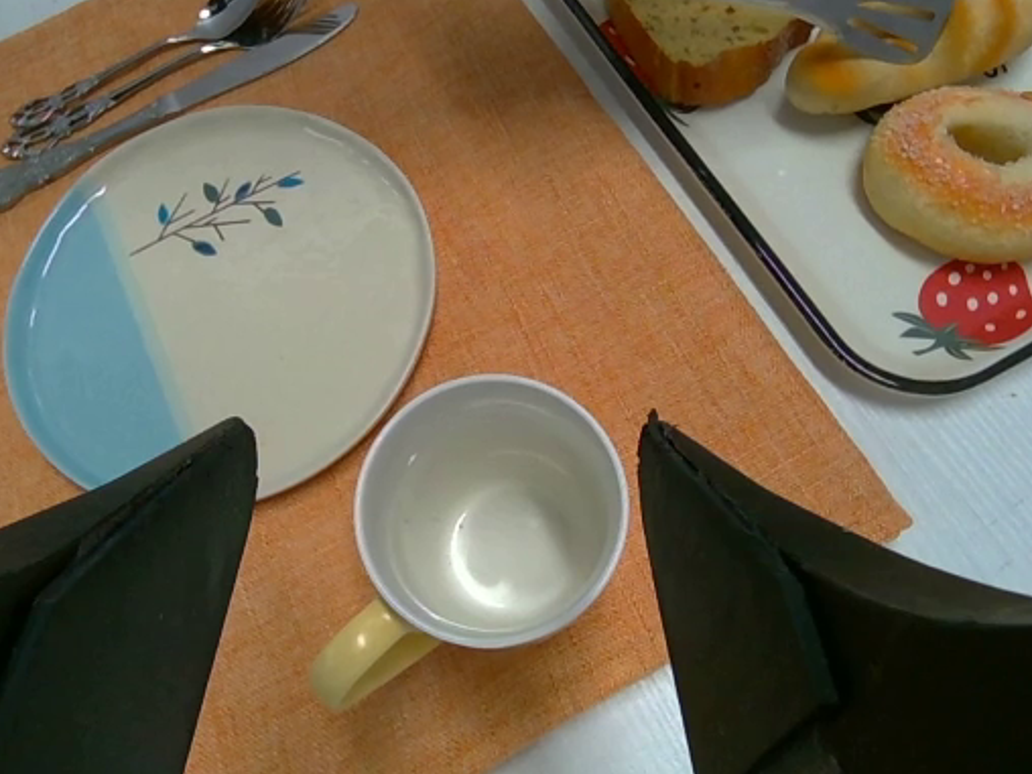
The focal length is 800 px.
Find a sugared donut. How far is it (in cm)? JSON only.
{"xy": [992, 175], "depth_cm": 32.6}
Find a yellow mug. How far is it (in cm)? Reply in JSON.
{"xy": [490, 506], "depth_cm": 31.5}
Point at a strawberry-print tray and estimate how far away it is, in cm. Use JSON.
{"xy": [919, 319], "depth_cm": 34.1}
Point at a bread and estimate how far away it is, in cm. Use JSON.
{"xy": [1004, 9], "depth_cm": 35.6}
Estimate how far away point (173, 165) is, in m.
0.407
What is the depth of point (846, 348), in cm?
32.7
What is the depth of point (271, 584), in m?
0.327
